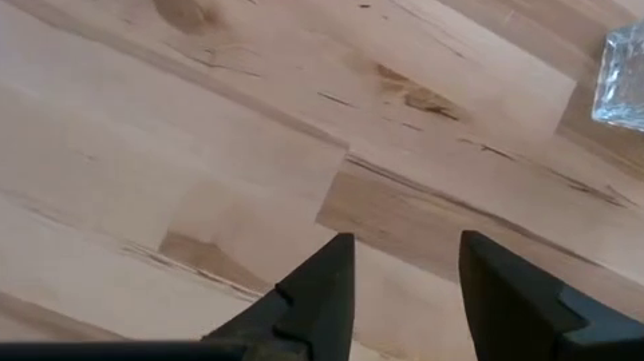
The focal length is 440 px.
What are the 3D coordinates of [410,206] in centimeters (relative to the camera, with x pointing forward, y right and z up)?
(22.8, 4.7, -1.4)

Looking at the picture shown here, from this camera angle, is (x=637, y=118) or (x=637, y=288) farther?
(x=637, y=288)

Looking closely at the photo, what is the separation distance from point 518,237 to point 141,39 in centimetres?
21.9

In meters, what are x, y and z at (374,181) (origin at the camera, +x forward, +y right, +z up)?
(0.225, 0.028, 0.000)

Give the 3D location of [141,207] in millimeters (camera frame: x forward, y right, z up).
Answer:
(218, -86, -13)

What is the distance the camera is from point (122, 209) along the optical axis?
0.713 ft

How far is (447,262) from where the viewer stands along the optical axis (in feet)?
0.759

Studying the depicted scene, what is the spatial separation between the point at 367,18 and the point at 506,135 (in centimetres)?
9.8

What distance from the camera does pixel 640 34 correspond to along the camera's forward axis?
0.204 metres

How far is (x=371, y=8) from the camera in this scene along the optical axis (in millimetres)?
220

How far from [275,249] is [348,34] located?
0.116m

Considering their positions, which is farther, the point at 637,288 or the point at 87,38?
the point at 637,288

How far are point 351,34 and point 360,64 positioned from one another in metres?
0.016

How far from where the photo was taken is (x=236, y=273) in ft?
0.732

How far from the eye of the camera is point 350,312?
0.092m

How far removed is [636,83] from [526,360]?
20.1cm

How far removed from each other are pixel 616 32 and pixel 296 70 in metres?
0.179

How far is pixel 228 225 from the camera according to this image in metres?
0.221

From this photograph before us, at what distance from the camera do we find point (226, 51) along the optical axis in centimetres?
21.6

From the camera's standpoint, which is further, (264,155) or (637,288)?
(637,288)

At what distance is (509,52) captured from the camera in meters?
0.226
